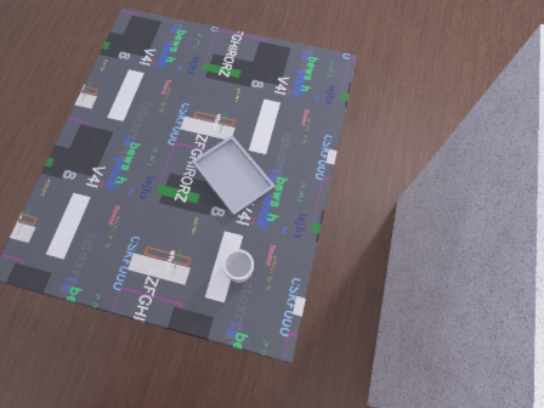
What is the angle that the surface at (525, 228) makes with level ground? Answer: About 90 deg
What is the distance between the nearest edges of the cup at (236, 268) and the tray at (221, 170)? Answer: About 0.091 m
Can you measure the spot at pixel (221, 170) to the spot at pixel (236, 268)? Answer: About 0.241 m
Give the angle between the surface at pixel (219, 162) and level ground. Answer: About 0 deg
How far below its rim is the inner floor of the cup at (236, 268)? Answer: About 0.039 m
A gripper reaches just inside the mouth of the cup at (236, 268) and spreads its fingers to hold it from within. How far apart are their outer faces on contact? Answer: About 0.054 m
